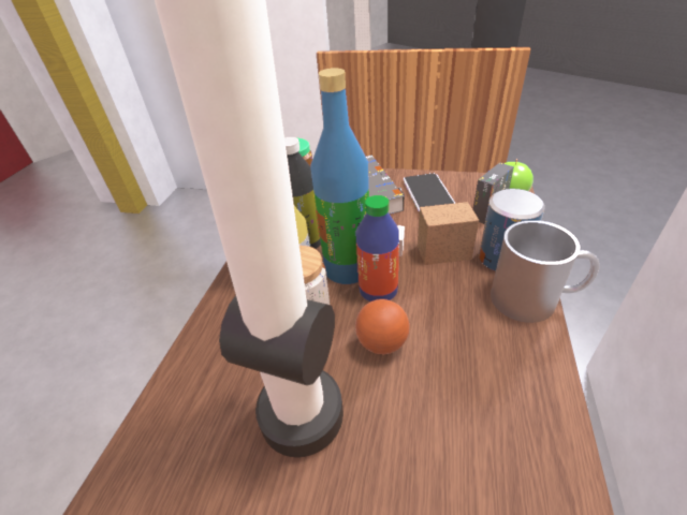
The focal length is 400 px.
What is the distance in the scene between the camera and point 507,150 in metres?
1.16

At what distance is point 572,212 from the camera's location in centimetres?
176.1

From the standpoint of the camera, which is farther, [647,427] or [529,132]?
[529,132]

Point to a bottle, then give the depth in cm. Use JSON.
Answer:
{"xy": [338, 181], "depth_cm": 50.8}

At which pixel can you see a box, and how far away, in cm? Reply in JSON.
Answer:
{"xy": [490, 187], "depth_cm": 66.9}

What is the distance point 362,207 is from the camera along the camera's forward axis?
548 mm

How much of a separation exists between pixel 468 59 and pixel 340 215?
2.422ft

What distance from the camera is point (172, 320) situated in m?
1.45

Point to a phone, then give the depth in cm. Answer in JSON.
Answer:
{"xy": [427, 190], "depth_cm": 79.9}

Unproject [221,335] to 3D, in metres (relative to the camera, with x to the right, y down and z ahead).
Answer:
(-0.104, 0.067, 0.346)

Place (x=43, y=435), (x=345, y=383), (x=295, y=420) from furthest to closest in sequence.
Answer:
(x=43, y=435), (x=345, y=383), (x=295, y=420)

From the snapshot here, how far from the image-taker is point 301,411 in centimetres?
40.9

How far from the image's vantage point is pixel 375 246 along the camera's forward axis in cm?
52.3

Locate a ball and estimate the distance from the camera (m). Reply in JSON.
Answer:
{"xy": [382, 326], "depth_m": 0.482}

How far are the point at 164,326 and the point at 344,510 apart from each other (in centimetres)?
121.0

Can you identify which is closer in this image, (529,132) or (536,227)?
(536,227)

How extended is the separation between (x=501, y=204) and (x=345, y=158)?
23.7cm

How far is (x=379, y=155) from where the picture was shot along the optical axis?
49.51 inches

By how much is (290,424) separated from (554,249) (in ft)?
1.34

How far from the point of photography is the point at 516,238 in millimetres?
557

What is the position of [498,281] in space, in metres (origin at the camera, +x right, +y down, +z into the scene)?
(0.210, 0.033, 0.549)
